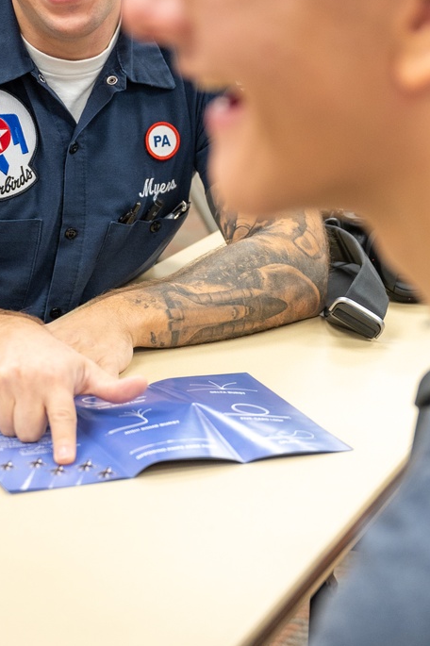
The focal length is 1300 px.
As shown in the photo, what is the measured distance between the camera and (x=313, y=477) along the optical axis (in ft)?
4.07

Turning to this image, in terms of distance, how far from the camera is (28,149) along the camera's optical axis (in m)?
1.80

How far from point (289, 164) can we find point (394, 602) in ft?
0.77

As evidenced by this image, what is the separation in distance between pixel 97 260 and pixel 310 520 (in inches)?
32.4

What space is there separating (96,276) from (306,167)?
129 cm

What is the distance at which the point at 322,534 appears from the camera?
114 centimetres

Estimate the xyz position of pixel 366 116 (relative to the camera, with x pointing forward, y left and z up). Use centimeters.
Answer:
(61, -7, 10)

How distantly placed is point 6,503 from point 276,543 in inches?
9.8

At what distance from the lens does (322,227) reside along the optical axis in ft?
5.92

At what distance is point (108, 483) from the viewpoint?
1216 mm

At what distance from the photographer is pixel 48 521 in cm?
114

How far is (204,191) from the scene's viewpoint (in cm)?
229

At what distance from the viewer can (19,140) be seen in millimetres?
1799

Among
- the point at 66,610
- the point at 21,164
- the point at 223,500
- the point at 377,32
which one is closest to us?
the point at 377,32

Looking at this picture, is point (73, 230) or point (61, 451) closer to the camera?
point (61, 451)

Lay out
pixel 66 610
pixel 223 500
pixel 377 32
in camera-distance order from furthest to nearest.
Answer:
pixel 223 500, pixel 66 610, pixel 377 32

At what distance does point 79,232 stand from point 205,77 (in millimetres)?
1198

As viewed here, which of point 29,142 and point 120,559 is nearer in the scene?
point 120,559

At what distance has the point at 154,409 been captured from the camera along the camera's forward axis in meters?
1.37

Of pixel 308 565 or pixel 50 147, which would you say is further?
pixel 50 147

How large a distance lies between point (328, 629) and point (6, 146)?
1.36 metres

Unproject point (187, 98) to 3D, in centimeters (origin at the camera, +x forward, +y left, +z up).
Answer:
(192, 4, 33)

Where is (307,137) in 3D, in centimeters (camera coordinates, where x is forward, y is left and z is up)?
(63, -5, 9)
